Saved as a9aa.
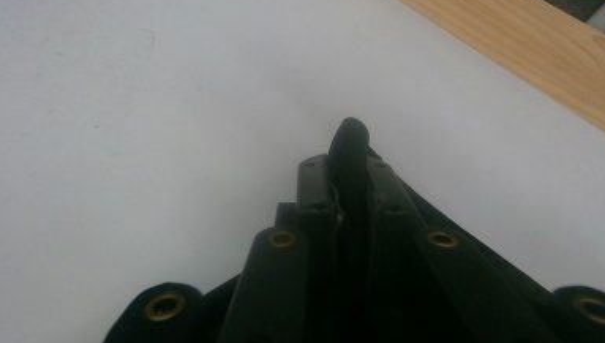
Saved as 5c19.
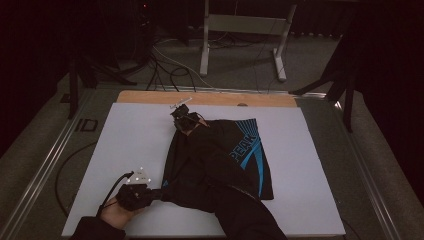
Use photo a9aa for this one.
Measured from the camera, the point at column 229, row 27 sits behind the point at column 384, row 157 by 29 millimeters.
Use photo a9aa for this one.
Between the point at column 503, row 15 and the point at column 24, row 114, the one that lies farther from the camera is the point at column 503, row 15.
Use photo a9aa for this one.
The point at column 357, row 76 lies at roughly 173 millimeters from the camera.
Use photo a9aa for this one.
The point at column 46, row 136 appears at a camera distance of 154 millimeters.
